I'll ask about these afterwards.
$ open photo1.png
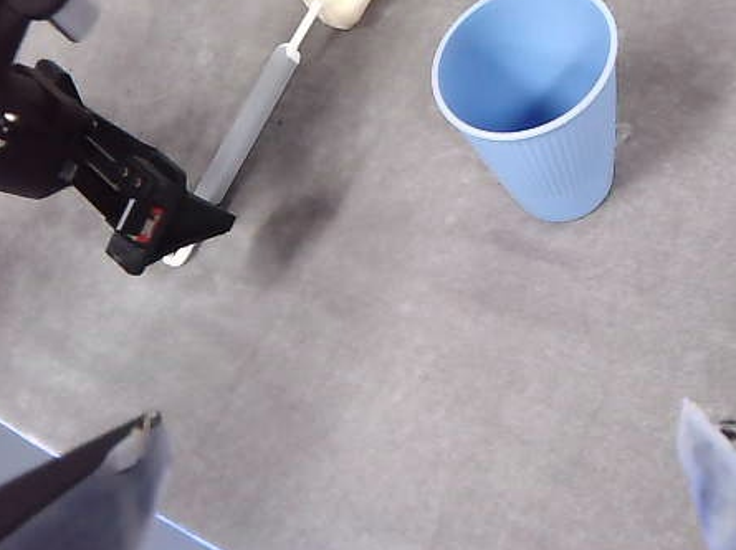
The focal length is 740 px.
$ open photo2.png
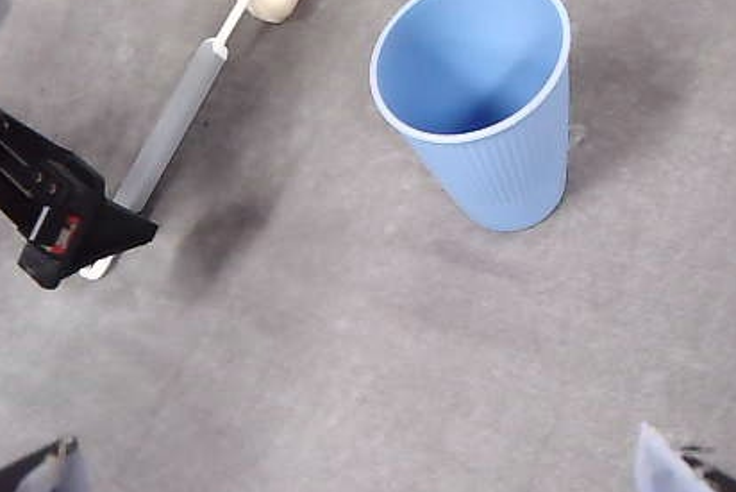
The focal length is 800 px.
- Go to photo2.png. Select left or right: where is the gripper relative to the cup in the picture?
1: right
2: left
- 2
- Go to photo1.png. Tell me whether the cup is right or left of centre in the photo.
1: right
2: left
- 1
